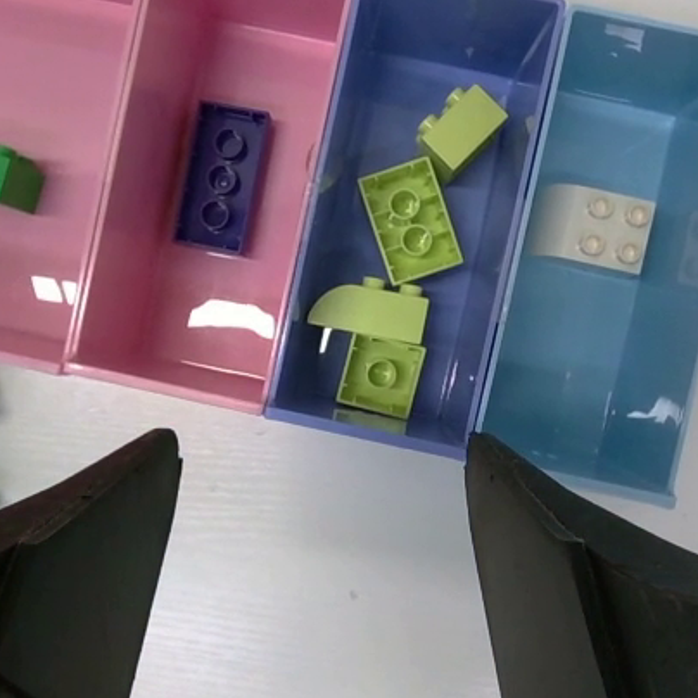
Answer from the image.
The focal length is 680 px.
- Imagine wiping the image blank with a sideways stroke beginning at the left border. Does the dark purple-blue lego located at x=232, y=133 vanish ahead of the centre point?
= yes
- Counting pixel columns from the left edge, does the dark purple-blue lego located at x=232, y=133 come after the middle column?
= no
